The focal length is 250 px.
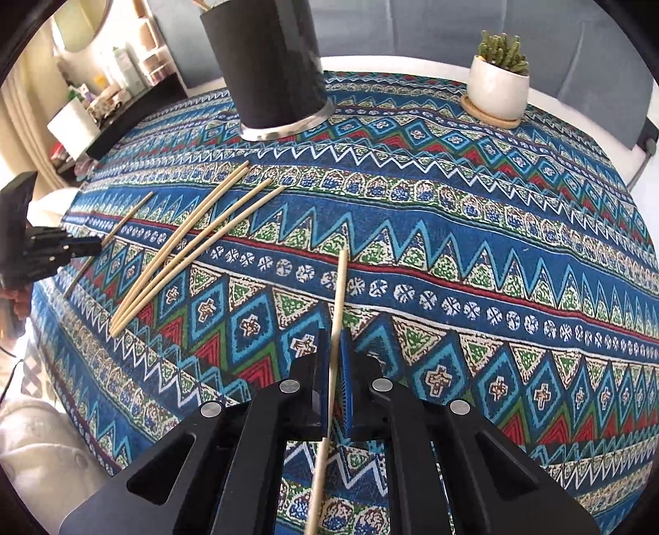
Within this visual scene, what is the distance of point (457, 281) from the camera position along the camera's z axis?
13.6 cm

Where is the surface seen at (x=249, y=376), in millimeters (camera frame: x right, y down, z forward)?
(-44, 57, 128)

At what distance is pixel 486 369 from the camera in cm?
11.0

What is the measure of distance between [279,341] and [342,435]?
0.06 meters

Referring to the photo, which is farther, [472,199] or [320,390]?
[472,199]

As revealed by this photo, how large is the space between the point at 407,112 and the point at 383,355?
25.0cm

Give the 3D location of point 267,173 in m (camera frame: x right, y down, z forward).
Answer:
(-0.054, -0.090, 0.206)

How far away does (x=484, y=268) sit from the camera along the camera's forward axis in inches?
5.37

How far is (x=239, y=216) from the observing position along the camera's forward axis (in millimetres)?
181

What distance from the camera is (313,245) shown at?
162 mm

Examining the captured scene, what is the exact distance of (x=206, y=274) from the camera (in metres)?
0.17

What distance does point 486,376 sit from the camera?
0.11 metres

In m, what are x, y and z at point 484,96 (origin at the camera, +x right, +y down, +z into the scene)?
(0.177, -0.202, 0.191)

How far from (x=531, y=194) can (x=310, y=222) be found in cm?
19.0

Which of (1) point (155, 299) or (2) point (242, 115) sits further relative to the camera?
(2) point (242, 115)

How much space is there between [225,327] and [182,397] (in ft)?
0.18

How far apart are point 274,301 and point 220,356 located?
47 millimetres

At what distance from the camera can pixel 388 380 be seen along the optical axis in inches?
3.13

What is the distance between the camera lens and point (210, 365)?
0.435 ft

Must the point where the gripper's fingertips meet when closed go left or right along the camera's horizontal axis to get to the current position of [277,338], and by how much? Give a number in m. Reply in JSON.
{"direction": "left", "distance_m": 0.030}

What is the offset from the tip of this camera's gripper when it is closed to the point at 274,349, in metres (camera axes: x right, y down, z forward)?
(-0.031, 0.005, 0.005)

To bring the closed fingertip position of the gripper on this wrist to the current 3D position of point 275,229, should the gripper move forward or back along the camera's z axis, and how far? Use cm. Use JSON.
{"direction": "forward", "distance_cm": 4.4}

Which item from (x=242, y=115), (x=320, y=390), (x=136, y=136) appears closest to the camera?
(x=320, y=390)

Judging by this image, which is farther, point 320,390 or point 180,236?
point 180,236

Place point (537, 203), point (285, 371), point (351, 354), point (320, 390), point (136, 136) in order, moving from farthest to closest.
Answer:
1. point (136, 136)
2. point (537, 203)
3. point (285, 371)
4. point (351, 354)
5. point (320, 390)

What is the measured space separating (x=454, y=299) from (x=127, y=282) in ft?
0.85

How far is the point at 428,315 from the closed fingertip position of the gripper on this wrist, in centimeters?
5.5
